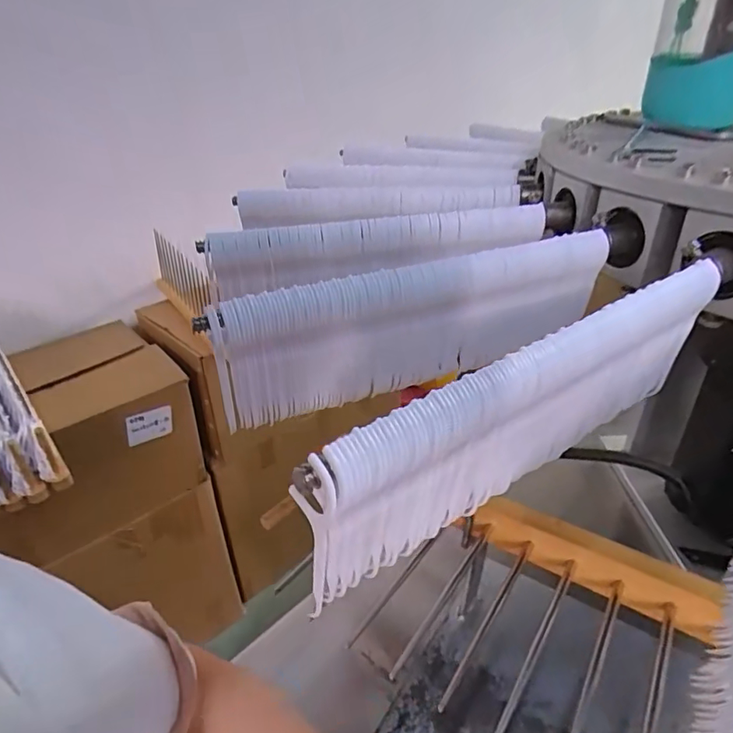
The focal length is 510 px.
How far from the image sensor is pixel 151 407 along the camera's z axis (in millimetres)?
990

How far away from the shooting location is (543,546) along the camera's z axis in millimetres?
341

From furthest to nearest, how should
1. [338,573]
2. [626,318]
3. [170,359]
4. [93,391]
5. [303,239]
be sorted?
1. [170,359]
2. [93,391]
3. [303,239]
4. [626,318]
5. [338,573]

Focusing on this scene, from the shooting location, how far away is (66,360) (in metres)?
1.036

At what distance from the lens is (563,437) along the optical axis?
220 millimetres

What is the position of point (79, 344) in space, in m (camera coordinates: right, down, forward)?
(-0.609, -0.046, 1.076)

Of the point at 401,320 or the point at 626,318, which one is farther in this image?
the point at 401,320

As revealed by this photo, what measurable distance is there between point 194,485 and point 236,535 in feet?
0.709

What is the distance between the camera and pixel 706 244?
0.811ft

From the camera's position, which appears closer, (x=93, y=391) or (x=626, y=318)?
(x=626, y=318)

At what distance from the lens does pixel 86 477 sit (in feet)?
3.146

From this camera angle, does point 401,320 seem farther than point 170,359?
No

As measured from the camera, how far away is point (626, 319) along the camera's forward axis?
0.205m

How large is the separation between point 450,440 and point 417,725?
292 millimetres

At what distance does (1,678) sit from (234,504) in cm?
111.3

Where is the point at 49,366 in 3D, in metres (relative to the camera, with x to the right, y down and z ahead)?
(-0.642, 0.002, 1.021)

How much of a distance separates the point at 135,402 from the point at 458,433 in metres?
0.937

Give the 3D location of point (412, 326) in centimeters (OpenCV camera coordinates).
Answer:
(2.2, -2.0, 25.7)

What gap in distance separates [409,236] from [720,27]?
1.022 feet

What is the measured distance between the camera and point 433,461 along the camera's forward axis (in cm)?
15.5

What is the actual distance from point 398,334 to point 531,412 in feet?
0.295

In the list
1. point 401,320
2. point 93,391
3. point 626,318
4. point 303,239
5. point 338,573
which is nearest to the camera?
point 338,573

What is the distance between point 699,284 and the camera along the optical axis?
230 mm
